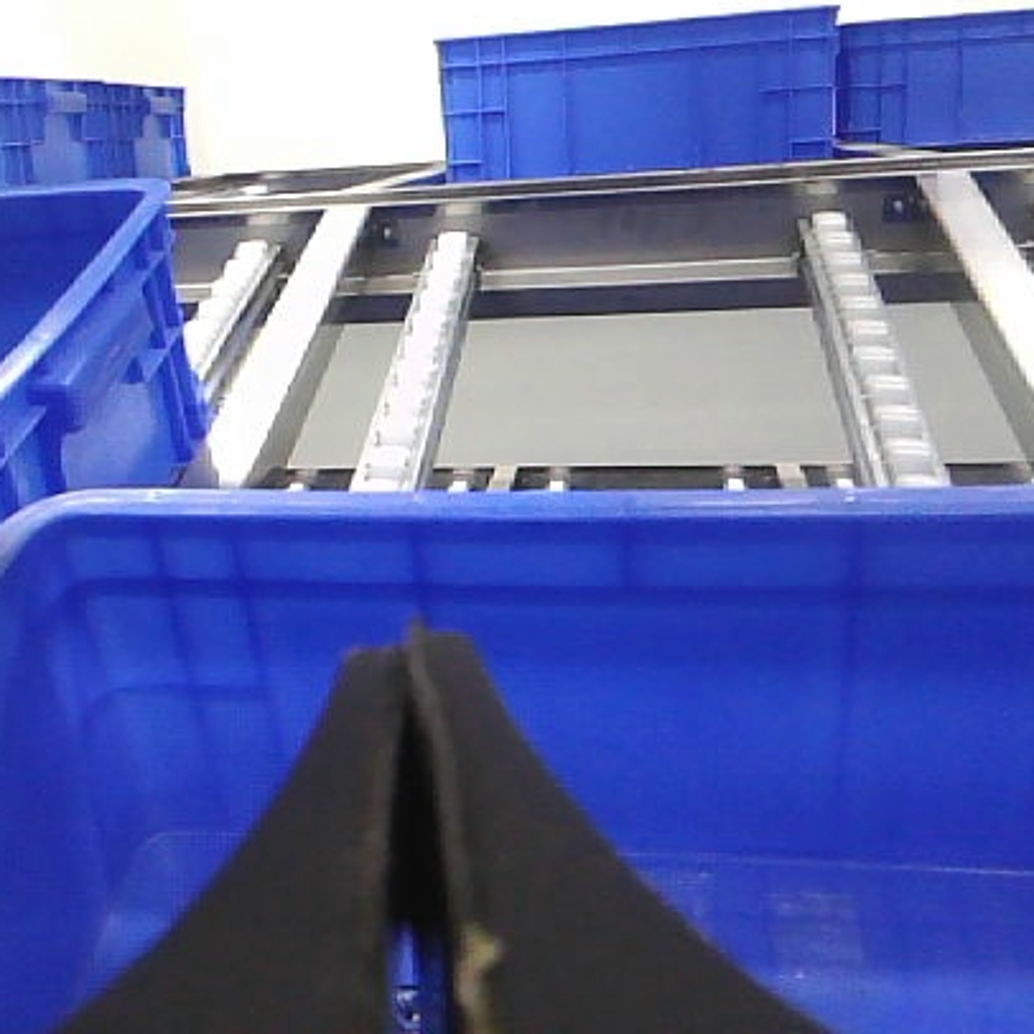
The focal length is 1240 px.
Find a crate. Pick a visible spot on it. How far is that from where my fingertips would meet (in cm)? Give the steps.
Where the fingertips would meet: pixel (408, 734), depth ≈ 11.7 cm
Crate: pixel (734, 90), depth ≈ 120.4 cm
Forward = object depth - fingertip depth = 120.4 - 11.7 = 108.7 cm
Right of the fingertips ≈ 32.0 cm
Down from the fingertips ≈ -32.6 cm
Distance = √(forward² + right² + down²) = √(108.7² + 32.0² + (-32.6)²) = 117.9 cm
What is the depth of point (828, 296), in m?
0.824
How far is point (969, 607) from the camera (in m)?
0.383
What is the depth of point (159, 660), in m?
0.455
